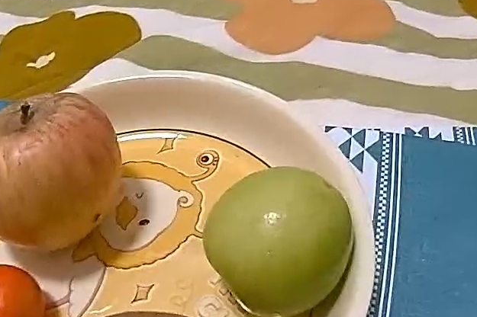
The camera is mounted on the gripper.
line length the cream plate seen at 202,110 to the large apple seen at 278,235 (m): 0.11
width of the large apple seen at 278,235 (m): 0.05
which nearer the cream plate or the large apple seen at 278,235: large apple
